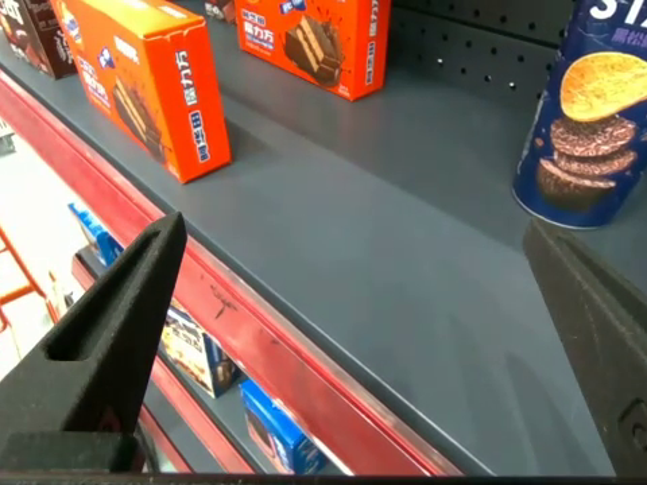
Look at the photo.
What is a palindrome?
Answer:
A palindrome is a word or phrase that reads the same forwards and backwards.
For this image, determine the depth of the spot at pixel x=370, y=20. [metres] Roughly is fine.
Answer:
0.37
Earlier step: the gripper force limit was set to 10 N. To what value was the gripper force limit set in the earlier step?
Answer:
10 N
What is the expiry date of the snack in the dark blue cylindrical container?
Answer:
The expiry date cannot be determined from this photograph.
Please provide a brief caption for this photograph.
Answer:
A gripper reaches towards a store shelf stocked with packaged snacks.
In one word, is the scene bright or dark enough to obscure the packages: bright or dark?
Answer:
Bright
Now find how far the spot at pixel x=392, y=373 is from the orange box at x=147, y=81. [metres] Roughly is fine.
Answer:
0.24
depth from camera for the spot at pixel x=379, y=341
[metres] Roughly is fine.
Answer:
0.23
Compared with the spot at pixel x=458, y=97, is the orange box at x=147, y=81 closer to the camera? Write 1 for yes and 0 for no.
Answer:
1
